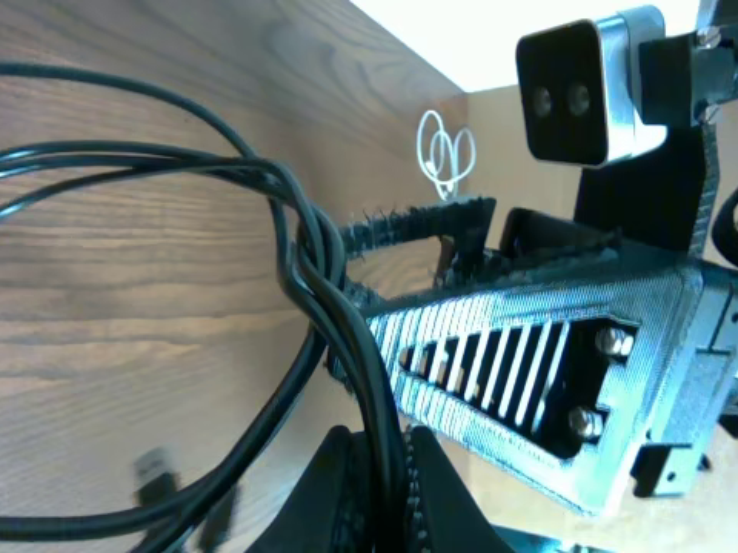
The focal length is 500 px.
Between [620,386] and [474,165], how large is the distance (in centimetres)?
85.3

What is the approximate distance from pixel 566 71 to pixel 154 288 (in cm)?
30.0

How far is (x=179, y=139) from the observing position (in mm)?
366

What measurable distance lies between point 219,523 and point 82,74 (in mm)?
341

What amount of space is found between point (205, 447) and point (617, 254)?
1.183 ft

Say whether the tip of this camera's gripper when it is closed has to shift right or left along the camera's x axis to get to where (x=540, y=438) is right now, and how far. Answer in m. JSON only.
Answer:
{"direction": "right", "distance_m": 0.040}

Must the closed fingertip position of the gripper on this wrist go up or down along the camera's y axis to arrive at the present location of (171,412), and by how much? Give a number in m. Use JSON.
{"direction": "down", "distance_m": 0.064}

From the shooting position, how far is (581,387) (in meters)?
0.12

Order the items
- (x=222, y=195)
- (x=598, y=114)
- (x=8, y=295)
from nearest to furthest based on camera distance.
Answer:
(x=598, y=114), (x=8, y=295), (x=222, y=195)

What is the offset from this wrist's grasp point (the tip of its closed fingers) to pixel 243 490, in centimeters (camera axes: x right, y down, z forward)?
(-10.8, 15.0, 33.3)

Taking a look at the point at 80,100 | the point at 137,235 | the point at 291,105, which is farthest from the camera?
the point at 291,105

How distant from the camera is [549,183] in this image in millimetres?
860

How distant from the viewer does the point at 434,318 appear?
105mm

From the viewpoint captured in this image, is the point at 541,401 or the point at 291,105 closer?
the point at 541,401

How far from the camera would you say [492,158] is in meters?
0.90

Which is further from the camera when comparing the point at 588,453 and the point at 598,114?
the point at 598,114

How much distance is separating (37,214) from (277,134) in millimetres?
228

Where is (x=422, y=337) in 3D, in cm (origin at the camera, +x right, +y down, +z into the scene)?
(1.1, 1.3, 10.5)

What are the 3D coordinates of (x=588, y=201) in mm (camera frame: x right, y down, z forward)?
(81, -28, 182)

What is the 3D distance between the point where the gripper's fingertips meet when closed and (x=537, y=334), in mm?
45

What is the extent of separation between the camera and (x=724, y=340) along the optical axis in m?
0.11

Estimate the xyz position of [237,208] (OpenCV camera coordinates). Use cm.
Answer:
(-10.9, -5.7, 41.9)

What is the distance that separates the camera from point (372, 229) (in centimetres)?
17.0

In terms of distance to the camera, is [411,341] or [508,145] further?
[508,145]

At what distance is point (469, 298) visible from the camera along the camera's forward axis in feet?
0.34

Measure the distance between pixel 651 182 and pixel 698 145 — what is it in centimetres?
1.9

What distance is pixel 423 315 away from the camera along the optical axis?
104 mm
